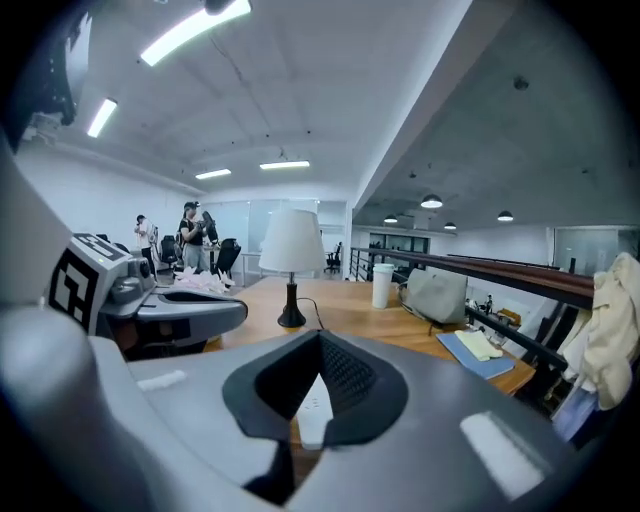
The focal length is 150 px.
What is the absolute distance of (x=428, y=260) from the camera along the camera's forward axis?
2.685ft

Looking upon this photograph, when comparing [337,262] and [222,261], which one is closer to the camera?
[222,261]

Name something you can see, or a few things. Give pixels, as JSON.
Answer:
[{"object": "strip", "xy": [313, 408]}]

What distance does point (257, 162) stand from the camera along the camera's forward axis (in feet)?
12.79

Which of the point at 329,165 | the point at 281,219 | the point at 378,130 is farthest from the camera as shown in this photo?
the point at 329,165

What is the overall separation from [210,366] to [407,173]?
463.5 centimetres

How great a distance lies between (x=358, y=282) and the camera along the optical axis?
1.05 m

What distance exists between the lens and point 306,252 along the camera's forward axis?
39.3 centimetres

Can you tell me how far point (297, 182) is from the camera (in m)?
4.07

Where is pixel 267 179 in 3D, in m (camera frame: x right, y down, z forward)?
(-1.578, -2.331, 4.165)

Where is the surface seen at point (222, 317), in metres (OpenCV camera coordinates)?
(-0.091, 0.058, 0.122)

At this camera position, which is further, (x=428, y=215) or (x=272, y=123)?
(x=428, y=215)

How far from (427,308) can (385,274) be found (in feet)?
0.69

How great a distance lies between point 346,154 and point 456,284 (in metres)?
4.15

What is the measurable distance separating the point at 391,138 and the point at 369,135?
1.27m

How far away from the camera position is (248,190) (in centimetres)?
422.7

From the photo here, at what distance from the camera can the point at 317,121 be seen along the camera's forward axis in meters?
2.51

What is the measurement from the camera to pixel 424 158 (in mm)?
2639
